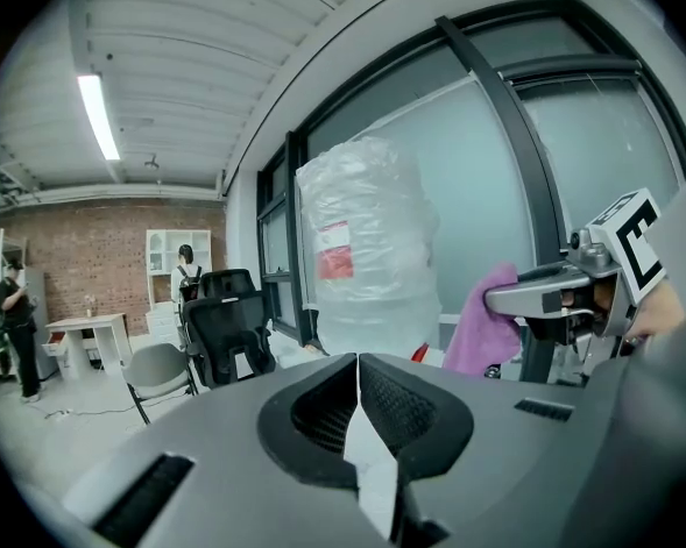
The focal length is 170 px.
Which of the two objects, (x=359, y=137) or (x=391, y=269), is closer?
(x=391, y=269)

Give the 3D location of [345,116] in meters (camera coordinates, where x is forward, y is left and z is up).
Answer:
(1.176, 0.000, 1.323)

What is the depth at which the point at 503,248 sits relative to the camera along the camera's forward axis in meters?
0.564

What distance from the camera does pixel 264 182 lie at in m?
2.224

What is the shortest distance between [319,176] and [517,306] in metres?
0.336

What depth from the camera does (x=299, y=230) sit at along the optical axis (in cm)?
162.3

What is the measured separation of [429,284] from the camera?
13.32 inches

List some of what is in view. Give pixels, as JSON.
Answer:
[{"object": "red brick wall", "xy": [98, 251]}]

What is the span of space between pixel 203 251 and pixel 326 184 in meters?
3.006

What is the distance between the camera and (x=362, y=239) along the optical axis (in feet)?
0.925

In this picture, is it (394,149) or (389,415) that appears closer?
(389,415)

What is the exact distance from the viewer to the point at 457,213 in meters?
0.691

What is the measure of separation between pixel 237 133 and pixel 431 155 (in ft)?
7.552

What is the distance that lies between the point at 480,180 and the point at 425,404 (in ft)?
2.979

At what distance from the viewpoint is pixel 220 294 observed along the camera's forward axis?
0.873m

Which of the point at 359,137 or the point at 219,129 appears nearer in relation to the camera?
the point at 359,137

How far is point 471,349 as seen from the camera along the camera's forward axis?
149 mm

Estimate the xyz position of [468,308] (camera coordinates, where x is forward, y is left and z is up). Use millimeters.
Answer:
(161, -134, -39)
